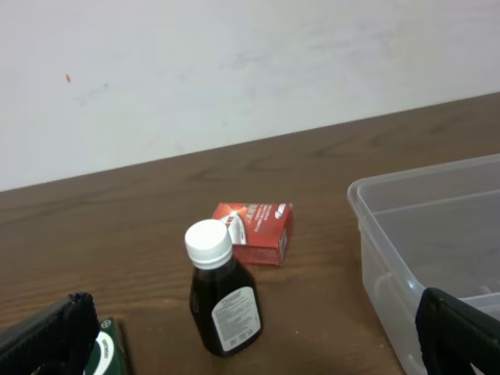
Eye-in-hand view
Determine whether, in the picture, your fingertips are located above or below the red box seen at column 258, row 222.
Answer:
below
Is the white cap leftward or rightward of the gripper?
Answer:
left
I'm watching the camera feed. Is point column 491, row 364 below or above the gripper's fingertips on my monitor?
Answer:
below
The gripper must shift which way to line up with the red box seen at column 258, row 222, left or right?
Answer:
right
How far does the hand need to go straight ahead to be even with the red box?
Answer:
~22.9 cm
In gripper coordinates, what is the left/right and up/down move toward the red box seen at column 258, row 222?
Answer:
right 1.1 cm / down 11.4 cm
